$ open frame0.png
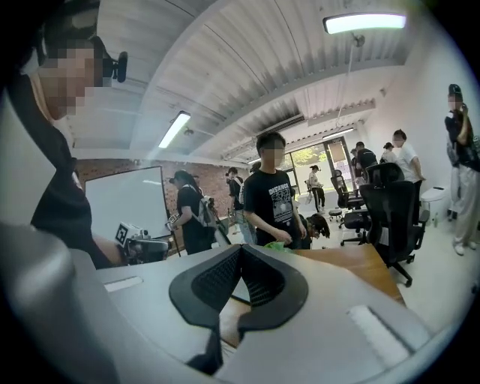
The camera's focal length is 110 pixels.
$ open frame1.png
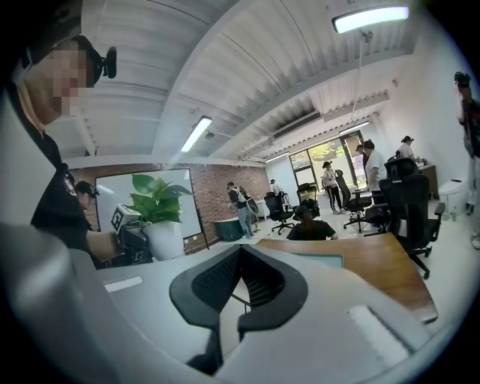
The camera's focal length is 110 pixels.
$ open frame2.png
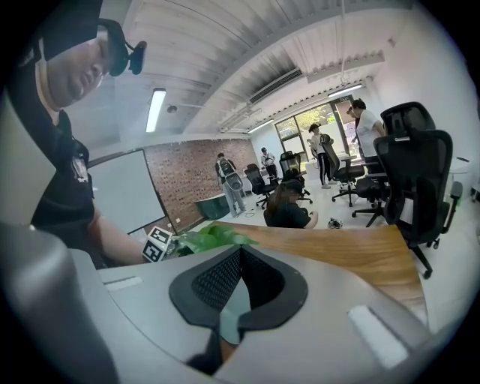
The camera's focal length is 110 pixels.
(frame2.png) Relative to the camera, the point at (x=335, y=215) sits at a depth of 1.4 metres.
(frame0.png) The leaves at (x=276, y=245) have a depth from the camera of 0.4 metres.
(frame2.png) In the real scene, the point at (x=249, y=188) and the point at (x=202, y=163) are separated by 2.0 metres, point to point.
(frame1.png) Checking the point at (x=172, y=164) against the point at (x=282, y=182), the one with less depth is the point at (x=172, y=164).
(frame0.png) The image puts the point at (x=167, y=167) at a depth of 2.7 metres.
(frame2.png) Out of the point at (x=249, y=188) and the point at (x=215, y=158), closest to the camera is the point at (x=215, y=158).
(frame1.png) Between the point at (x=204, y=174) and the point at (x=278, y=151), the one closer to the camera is the point at (x=204, y=174).
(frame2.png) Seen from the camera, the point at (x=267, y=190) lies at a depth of 2.6 metres.
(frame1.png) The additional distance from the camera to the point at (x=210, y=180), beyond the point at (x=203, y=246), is 0.7 metres.
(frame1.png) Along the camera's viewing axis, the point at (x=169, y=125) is 1.9 metres out.
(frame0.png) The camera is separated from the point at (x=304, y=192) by 4.8 metres.
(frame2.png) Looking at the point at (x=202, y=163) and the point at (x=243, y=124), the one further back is the point at (x=243, y=124).
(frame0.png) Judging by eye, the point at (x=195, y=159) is 3.5 metres from the camera.
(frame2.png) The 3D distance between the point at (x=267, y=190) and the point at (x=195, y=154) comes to 2.4 metres.
